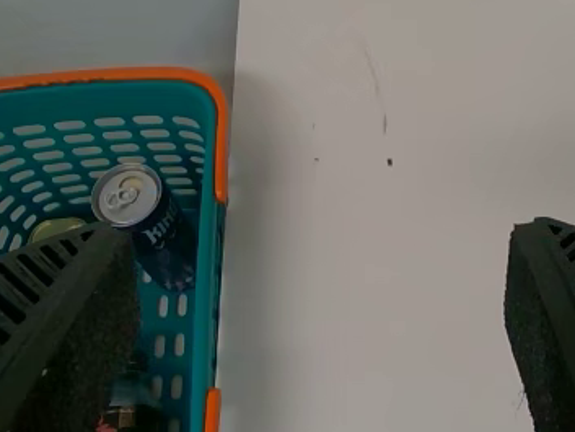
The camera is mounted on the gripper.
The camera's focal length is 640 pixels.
Pick the farther one: pixel (388, 375) or pixel (181, 264). Answer: Comparing pixel (181, 264) and pixel (388, 375), the more distant object is pixel (181, 264).
Estimate the distance from the camera to pixel (82, 49). (Unit: centimetres) Answer: The distance between the camera and pixel (82, 49) comes out to 72.2 centimetres.
hey which is further back, pixel (222, 238) or pixel (522, 390) Answer: Out of pixel (222, 238) and pixel (522, 390), the one further from the camera is pixel (222, 238).
At what distance from the camera does pixel (222, 211) appear, in centimetres? Answer: Pixel (222, 211) sits 46.9 centimetres from the camera.
I want to know how far pixel (12, 359) is from the camera. (Unit: centimetres) Answer: Looking through the camera, pixel (12, 359) is about 8.8 centimetres away.
Find the real distance, not the image one, between pixel (12, 359) and pixel (222, 238). (Unit: centimetres) Answer: The segment joining pixel (12, 359) and pixel (222, 238) has a length of 39.9 centimetres.
